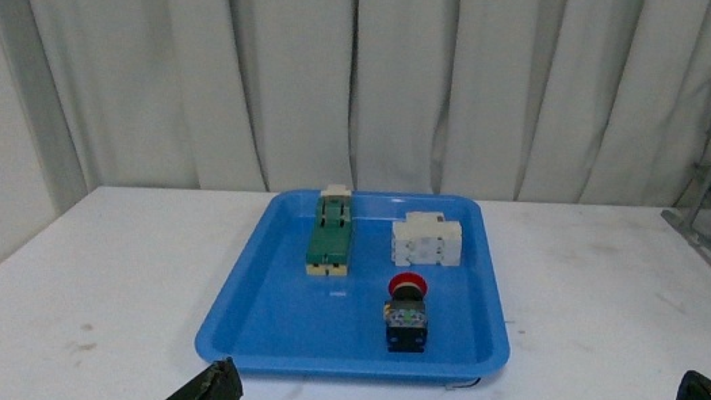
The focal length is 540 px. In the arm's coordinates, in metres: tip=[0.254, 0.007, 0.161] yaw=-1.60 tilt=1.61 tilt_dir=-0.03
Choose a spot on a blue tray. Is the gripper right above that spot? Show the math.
Blue tray: at (285, 322)
Going straight down, the gripper lands: below the picture
Error right in the picture ~ -0.112 m
Error up in the picture ~ 0.355 m
Picture right, in the arm's axes = (cos(yaw), sin(yaw)) = (cos(-1.60), sin(-1.60)) = (-0.029, -1.000)
Picture up, in the arm's axes = (-sin(yaw), cos(yaw)) = (1.000, -0.029)
Move = error right * picture right + error up * picture up = -0.112 * (-0.029, -1.000) + 0.355 * (1.000, -0.029) = (0.358, 0.102) m
Goal = tip + move = (0.254, 0.007) + (0.358, 0.102) = (0.612, 0.109) m
Length of the move = sqrt(0.358**2 + 0.102**2) = 0.372 m
Lined up (within 0.02 m)? 0.372 >= 0.02, so no
